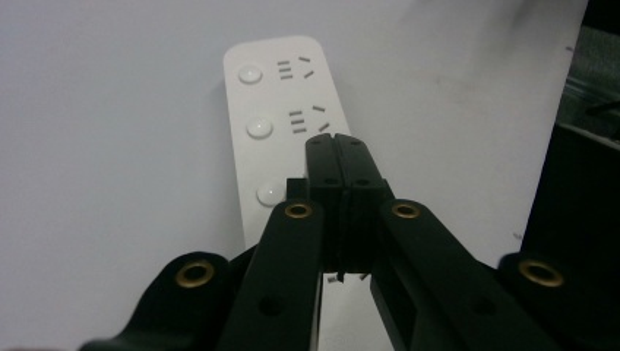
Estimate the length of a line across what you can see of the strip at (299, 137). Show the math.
Physical size ≈ 6.7 cm
Edges: (232, 146), (348, 131)
Size in pixels = sqrt((348 - 232)^2 + (146 - 131)^2) = 117 px
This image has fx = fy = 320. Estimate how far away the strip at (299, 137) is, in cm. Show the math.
Distance from the camera = focal length * physical size / size in pixels = 320 * 6.7 / 117 = 18.3 cm
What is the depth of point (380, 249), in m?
0.081
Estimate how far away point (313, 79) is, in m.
0.203
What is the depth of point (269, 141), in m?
0.181
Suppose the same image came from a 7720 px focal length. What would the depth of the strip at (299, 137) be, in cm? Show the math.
Distance from the camera = focal length * physical size / size in pixels = 7720 * 6.7 / 117 = 442.1 cm
